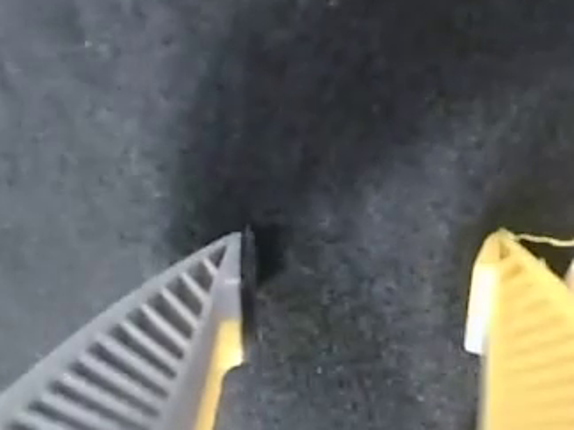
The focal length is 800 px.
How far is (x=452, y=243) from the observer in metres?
0.126

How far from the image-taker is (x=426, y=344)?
0.136m

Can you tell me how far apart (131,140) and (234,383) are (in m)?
0.048

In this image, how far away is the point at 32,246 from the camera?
137mm

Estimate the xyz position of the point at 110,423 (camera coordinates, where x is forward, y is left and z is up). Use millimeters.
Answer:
(92, 19, -23)

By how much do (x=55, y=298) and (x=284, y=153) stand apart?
5.0 centimetres

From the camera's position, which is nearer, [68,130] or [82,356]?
[82,356]

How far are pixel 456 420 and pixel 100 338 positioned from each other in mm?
69

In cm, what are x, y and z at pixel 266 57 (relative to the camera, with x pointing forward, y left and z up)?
(11.5, 0.3, 2.3)

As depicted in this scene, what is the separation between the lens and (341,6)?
0.359 feet

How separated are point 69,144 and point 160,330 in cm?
3.8

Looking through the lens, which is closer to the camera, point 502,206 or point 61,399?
point 61,399

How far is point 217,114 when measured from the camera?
0.121 m

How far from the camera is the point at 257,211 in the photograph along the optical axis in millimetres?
128

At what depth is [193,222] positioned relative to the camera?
5.17 inches

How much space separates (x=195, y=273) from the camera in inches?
4.65

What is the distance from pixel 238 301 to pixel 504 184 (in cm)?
4.3

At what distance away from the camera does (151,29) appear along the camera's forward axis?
115 mm

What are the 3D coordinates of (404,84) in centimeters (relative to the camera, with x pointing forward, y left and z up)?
(11.4, -1.7, 1.9)
